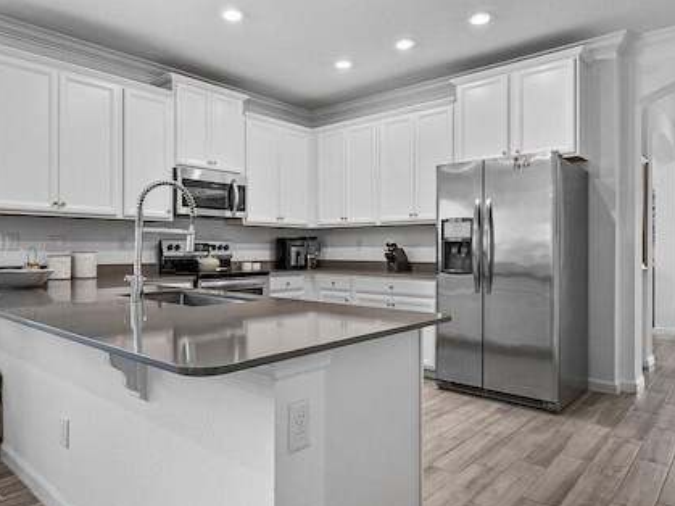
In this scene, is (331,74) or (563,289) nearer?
(563,289)

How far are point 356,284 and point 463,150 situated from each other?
1.52m

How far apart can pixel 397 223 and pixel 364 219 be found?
373 mm

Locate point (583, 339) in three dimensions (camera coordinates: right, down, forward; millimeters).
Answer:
(1908, 673, 4023)

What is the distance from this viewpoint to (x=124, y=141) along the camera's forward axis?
396cm

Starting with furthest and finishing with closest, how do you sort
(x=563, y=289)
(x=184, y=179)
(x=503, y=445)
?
(x=184, y=179), (x=563, y=289), (x=503, y=445)

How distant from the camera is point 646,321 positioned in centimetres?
475

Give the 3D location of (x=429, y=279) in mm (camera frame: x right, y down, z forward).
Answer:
(774, 230, 4388)

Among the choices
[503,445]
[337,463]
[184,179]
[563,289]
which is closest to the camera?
[337,463]

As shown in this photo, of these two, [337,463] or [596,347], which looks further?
[596,347]

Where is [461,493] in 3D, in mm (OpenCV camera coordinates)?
(573, 1116, 2360)

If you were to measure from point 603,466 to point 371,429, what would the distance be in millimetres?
1762

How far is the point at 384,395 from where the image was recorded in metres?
1.68

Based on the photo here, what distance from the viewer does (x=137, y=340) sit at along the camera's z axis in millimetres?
1329

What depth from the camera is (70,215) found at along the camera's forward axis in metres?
3.66

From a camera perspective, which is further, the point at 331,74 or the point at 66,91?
the point at 331,74

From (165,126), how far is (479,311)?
287cm

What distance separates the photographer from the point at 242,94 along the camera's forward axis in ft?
15.6

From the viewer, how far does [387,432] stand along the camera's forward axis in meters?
1.68

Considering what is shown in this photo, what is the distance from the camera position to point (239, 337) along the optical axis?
1.39 metres

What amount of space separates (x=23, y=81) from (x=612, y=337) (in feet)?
15.1

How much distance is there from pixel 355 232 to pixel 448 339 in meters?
1.98

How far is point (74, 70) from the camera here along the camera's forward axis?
12.1ft
